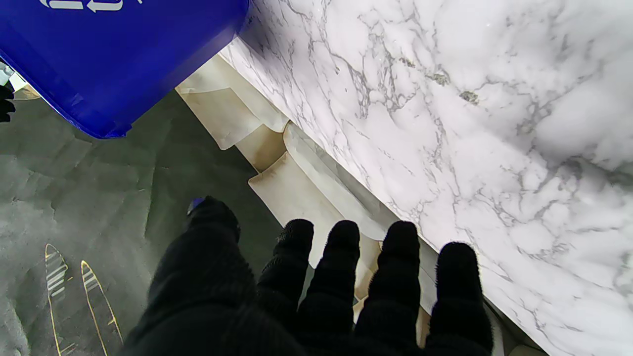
**Is the spot at pixel column 284, row 267 nearer the camera than the spot at pixel column 80, row 97, or is it the reverse?**
spot at pixel column 284, row 267

**Work out how far the spot at pixel column 264, row 53 is from the spot at pixel column 528, row 70. Report lengths in millimetres. Roughly is fine. Number only.**
361

**Please report the distance between the lens and the spot at pixel column 264, row 53. Report lengths in millimetres. Roughly is fine. Number only.**
417

**Are the camera and the spot at pixel column 540, row 117 separated by more than 240 mm? True or false?**
false

**Which has the larger distance to the camera, the spot at pixel column 162, row 38 or the spot at pixel column 528, row 70?**
spot at pixel column 162, row 38

**how far away is the spot at pixel column 590, row 154 from the camera in this shot
Report lengths in millimetres. Roughly is fine. Number only.**
150

